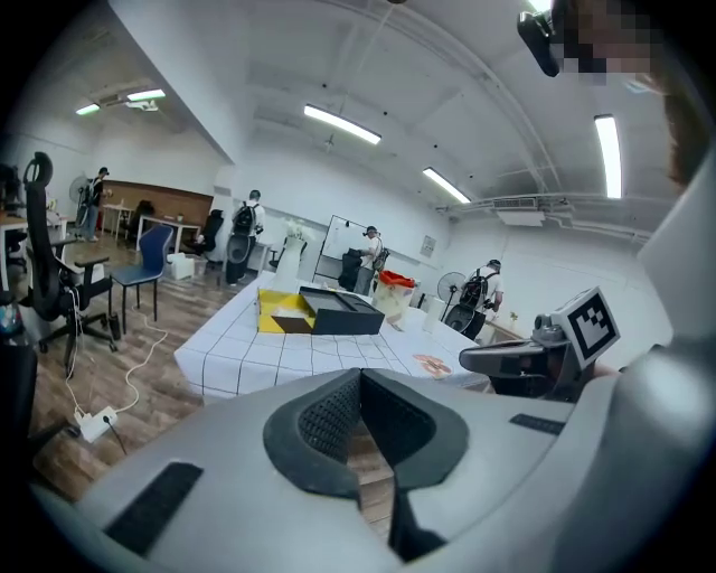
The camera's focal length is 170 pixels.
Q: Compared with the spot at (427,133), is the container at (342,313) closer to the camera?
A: Yes.
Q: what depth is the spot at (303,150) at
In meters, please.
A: I'd estimate 3.064 meters.
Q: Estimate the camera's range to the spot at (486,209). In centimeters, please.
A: 314.5 centimeters, roughly.
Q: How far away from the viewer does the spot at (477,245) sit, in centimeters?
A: Somewhere near 390.6 centimeters.
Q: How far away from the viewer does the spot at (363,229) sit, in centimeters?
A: Roughly 384.8 centimeters from the viewpoint.
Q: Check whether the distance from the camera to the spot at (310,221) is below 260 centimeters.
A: No.
